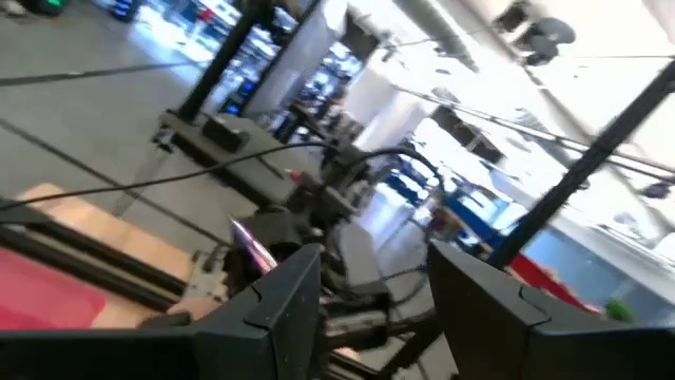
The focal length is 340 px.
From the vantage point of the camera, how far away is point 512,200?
458.7cm

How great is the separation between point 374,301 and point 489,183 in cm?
495.7

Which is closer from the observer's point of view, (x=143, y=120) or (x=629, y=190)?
(x=143, y=120)

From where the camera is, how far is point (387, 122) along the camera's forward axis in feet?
16.190

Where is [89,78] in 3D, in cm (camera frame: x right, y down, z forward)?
(-228.5, -104.7, 307.6)

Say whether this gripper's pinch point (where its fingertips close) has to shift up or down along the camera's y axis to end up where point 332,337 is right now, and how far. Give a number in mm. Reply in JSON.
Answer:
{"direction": "down", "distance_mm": 91}

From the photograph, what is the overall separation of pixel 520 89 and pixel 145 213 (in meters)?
4.298

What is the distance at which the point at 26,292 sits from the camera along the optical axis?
1.388 feet

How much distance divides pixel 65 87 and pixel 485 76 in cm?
434.9

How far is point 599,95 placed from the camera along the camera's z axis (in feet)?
11.889

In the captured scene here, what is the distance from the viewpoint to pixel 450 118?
15.930ft

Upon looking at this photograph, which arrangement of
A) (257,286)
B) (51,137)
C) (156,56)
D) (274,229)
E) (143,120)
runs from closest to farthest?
(257,286) → (274,229) → (51,137) → (143,120) → (156,56)

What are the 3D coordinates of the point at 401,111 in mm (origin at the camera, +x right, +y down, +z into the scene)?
(875, -1180, 4896)

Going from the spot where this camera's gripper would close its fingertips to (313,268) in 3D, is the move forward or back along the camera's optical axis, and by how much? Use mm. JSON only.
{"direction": "back", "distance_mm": 21}

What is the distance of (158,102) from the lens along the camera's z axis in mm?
3702

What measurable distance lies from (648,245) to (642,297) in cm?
65.2

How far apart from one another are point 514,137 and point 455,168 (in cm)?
86.7

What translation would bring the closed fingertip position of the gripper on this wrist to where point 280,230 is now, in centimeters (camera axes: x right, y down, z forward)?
(-5.5, 0.8, 14.4)

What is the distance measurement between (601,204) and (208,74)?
16.721 feet

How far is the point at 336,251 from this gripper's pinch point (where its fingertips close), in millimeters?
926

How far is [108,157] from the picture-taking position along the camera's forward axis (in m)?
2.320

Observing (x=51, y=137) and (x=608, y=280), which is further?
(x=608, y=280)

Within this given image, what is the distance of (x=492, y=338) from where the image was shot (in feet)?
0.229

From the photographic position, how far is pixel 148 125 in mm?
3127

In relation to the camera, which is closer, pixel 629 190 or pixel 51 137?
pixel 51 137

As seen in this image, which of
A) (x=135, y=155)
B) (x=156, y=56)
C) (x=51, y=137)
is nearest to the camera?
(x=51, y=137)

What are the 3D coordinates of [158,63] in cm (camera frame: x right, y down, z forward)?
(-253.4, -181.3, 473.3)
